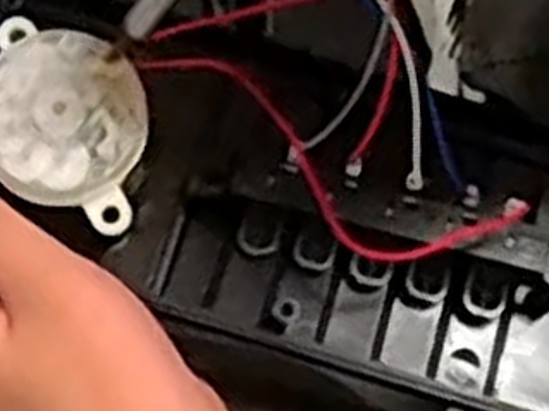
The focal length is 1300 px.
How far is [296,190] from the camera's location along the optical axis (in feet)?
1.278

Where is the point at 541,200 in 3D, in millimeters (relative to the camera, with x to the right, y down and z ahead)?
(85, -2, 423)

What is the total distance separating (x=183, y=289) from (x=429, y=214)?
92mm

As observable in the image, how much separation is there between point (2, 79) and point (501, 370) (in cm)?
17.6

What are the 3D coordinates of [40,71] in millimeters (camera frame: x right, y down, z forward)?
(-69, -40, 382)

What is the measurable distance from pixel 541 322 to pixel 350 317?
0.060m

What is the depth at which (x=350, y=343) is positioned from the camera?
1.346 ft

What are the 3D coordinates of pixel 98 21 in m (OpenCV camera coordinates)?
(-0.055, -0.058, 0.407)

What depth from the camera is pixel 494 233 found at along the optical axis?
0.385 m

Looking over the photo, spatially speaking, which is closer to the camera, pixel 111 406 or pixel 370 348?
pixel 111 406

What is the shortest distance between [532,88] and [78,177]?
1.725 feet

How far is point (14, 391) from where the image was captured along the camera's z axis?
357mm

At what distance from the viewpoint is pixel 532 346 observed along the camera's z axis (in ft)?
1.348

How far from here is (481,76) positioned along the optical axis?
0.858 m

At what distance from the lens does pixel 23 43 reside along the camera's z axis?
1.276ft

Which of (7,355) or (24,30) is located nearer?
(7,355)

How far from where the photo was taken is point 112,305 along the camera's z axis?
0.363m

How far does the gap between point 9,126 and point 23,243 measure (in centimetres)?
3.6

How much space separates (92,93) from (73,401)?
0.300 feet

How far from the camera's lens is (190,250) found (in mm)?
431
